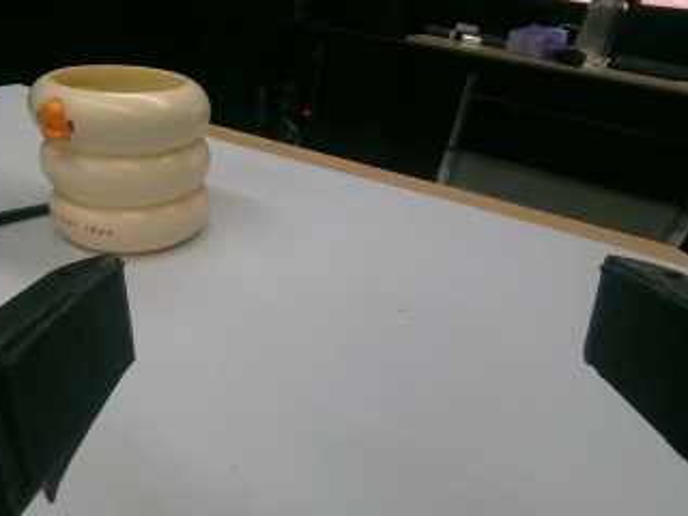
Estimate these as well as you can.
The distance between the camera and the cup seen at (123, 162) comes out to 25 centimetres.
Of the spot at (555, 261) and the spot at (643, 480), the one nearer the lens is the spot at (643, 480).
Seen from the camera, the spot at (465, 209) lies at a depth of 41 centimetres.
